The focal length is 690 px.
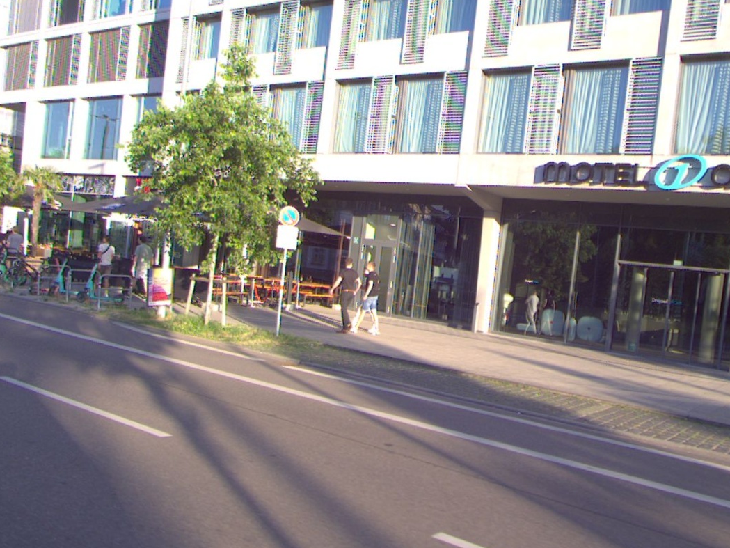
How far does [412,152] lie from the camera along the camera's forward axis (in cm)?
2190

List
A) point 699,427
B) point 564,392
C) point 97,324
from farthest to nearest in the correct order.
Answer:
point 97,324, point 564,392, point 699,427

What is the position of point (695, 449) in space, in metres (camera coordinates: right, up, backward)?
(4.33, -2.21, -8.40)

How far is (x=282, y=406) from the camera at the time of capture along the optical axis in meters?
8.55

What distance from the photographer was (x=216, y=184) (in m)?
16.5

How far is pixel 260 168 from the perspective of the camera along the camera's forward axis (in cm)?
1558

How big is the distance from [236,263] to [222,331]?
1.74 meters

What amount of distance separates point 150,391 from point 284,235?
7.48 meters

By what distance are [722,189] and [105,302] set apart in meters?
16.3

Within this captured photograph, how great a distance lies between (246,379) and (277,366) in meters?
2.07

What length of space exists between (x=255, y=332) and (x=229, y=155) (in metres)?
3.79

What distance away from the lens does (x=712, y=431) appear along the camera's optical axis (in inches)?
380

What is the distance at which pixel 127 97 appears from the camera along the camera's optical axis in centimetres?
3502

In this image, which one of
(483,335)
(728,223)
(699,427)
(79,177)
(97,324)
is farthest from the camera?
(79,177)

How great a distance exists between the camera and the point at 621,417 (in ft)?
33.5

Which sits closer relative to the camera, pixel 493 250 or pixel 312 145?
pixel 493 250

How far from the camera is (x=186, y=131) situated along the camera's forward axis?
14.7 metres

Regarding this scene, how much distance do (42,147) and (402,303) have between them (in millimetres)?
23713

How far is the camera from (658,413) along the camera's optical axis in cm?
1058

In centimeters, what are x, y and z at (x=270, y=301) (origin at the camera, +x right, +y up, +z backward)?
(-339, -101, -2619)

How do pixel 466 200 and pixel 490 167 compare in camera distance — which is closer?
pixel 490 167

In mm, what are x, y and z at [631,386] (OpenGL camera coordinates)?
(5339, -2150, -13072)

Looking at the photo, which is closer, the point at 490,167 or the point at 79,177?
the point at 490,167
